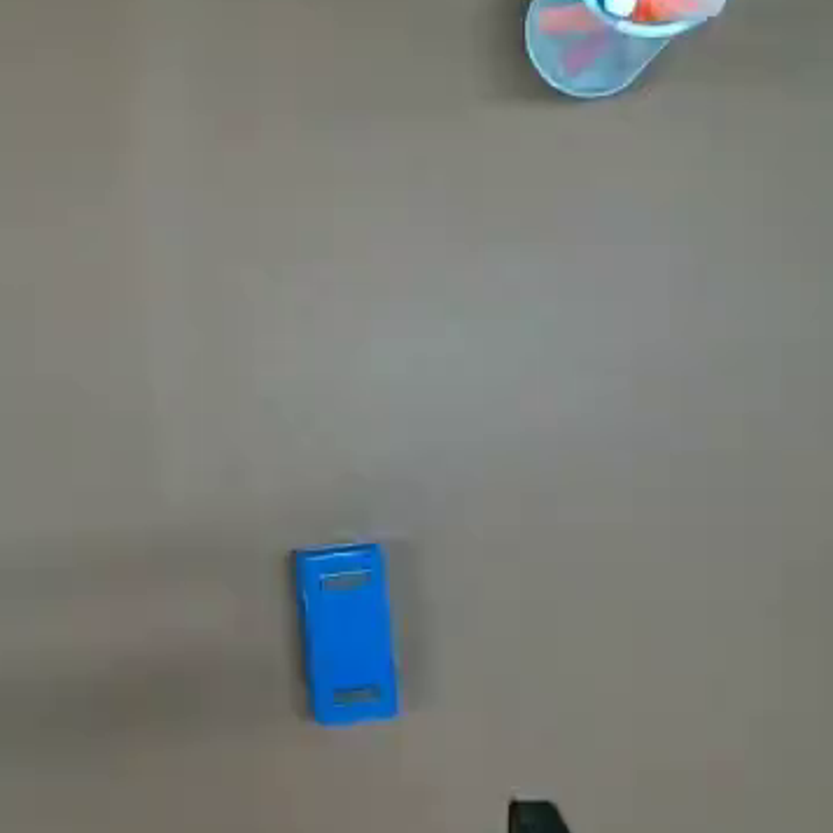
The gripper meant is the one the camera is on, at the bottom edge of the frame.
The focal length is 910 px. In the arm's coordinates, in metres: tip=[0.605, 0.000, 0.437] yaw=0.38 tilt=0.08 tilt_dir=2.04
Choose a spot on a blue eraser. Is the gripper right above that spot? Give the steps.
Blue eraser: pixel (339, 579)
Spot straight below the gripper: (293, 550)
Offset right in the picture: about 0.028 m
Offset up in the picture: about -0.014 m
Picture right, in the arm's axes = (cos(yaw), sin(yaw)) = (cos(0.38), sin(0.38)) = (0.929, 0.371)
Picture up, in the arm's axes = (-sin(yaw), cos(yaw)) = (-0.371, 0.929)
Move = offset right * picture right + offset up * picture up = 0.028 * (0.929, 0.371) + (-0.014) * (-0.371, 0.929) = (0.031, -0.003) m
New position = tip + move = (0.605, 0.000) + (0.031, -0.003) = (0.636, -0.003) m
Distance to move = sqrt(0.031^2 + (-0.003)^2) = 0.031 m
Lined up (within 0.02 m)? 0.031 >= 0.02, so no
